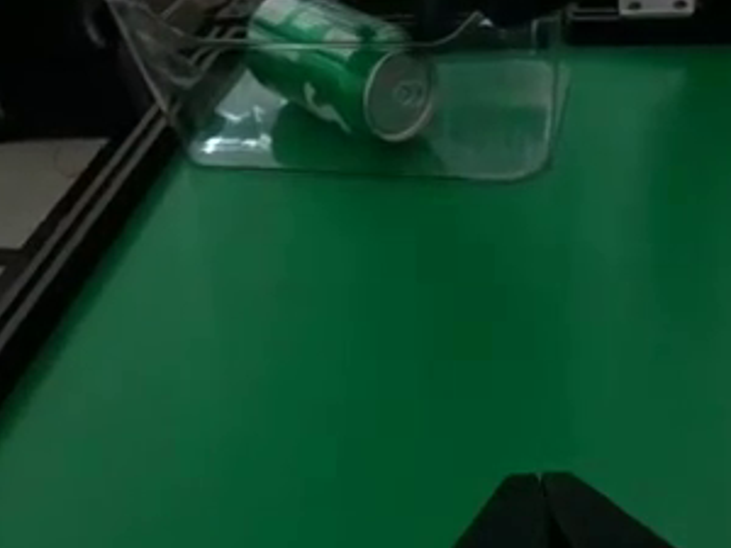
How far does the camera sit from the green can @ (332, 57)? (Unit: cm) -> 43.8 cm
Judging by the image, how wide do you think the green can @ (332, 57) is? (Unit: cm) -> 6.2 cm
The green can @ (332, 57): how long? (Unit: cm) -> 12.0 cm
